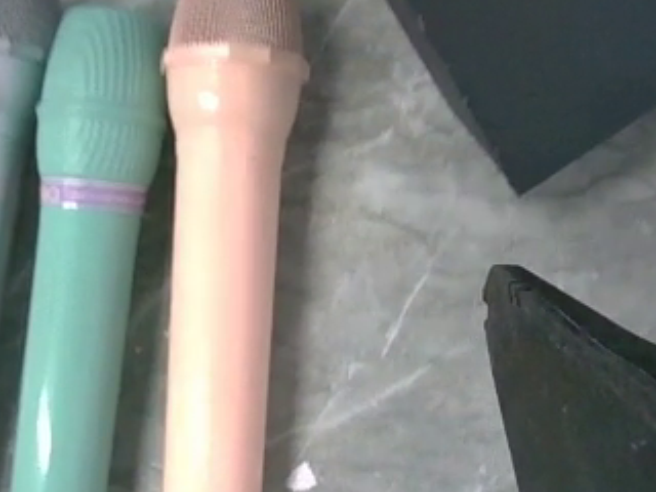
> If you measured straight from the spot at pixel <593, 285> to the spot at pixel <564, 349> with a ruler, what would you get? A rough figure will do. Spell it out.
one hundred eighty-seven millimetres
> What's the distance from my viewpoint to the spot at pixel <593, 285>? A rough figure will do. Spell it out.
two hundred eighty-nine millimetres
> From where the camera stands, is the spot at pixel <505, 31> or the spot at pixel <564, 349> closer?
the spot at pixel <564, 349>
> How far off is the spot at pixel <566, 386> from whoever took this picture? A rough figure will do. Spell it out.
one hundred twelve millimetres
